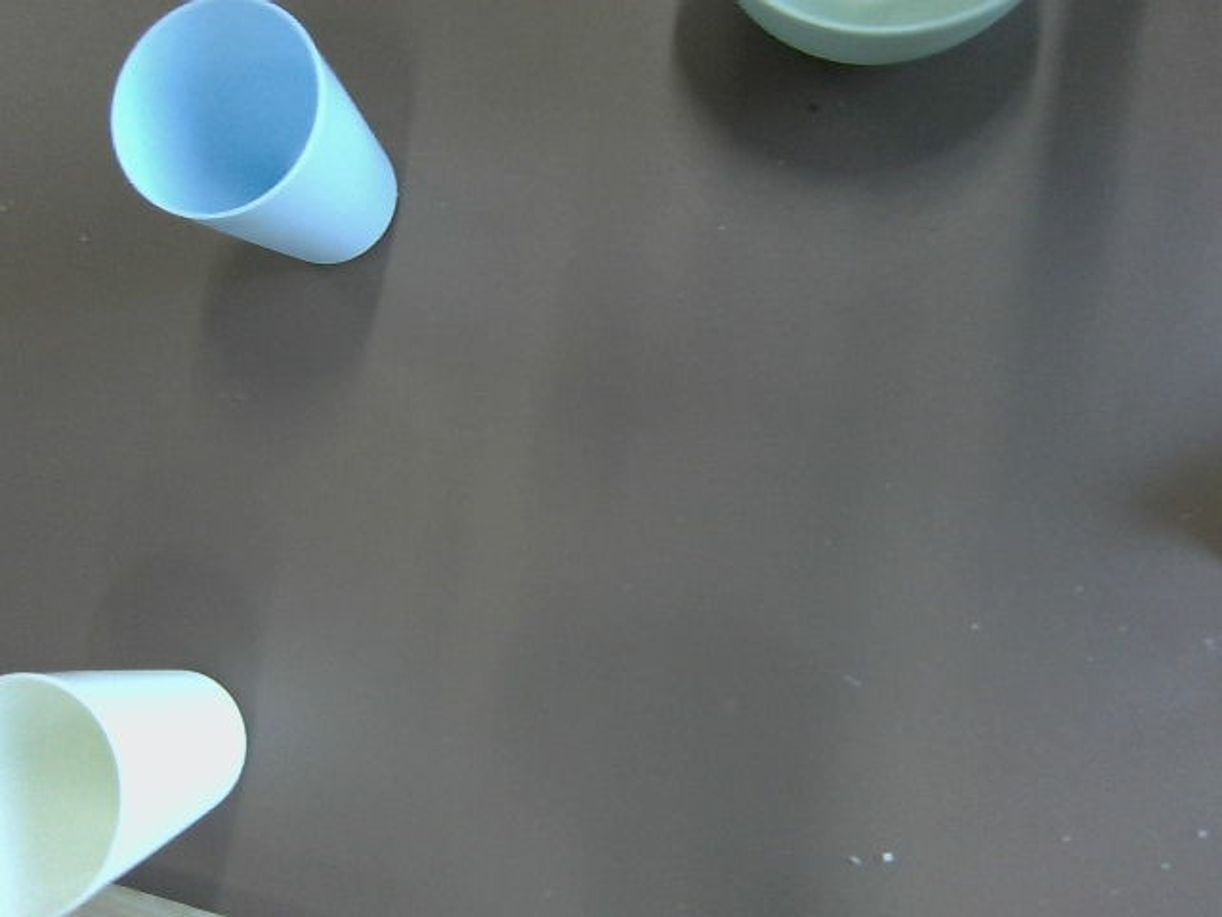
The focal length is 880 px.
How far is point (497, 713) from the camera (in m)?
0.33
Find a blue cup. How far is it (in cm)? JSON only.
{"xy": [249, 132], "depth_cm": 34.1}
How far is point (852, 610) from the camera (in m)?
0.32
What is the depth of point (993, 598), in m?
0.31
